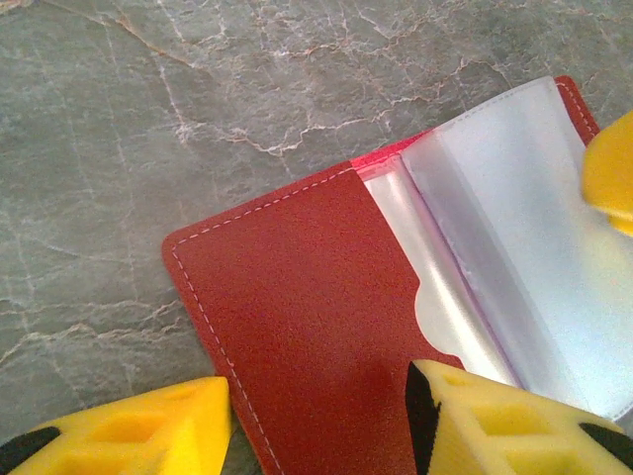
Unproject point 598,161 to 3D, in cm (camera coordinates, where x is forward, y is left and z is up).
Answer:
(8.3, -6.2, 1.7)

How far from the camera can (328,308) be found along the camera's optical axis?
10.4 centimetres

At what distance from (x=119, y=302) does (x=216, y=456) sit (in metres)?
0.042

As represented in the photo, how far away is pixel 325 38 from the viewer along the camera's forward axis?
126mm

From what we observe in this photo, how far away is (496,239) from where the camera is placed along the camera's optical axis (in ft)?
0.385

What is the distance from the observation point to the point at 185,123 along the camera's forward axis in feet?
0.350

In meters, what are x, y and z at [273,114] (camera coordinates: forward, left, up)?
(0.115, 0.011, 0.037)

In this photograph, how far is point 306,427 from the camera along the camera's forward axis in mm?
97

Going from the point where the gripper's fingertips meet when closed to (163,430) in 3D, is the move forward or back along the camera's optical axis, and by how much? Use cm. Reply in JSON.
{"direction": "back", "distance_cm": 3.0}

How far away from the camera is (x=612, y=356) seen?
0.120 m

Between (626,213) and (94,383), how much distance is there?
0.119 m

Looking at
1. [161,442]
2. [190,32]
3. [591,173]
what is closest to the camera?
[161,442]

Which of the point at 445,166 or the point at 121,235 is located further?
the point at 445,166

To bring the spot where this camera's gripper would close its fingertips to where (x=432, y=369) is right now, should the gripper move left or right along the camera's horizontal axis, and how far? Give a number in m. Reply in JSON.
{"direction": "right", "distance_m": 0.026}

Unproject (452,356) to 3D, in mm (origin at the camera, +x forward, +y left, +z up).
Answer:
(111, -40, -34)

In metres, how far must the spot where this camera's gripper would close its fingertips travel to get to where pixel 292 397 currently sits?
0.009

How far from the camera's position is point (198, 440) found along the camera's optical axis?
2.89 inches

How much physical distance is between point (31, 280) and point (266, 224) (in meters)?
0.056

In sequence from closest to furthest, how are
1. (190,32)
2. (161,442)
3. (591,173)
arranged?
1. (161,442)
2. (591,173)
3. (190,32)

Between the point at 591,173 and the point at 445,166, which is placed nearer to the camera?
the point at 591,173

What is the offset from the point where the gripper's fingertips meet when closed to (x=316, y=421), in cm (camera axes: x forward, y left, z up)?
(0.4, 0.0, -1.1)

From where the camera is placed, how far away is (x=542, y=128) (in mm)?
128

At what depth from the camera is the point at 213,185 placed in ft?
0.346

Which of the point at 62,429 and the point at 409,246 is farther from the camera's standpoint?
the point at 409,246

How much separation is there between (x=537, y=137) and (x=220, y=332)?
0.116m

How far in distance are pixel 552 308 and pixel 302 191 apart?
84 mm

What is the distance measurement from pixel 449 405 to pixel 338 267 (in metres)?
0.047
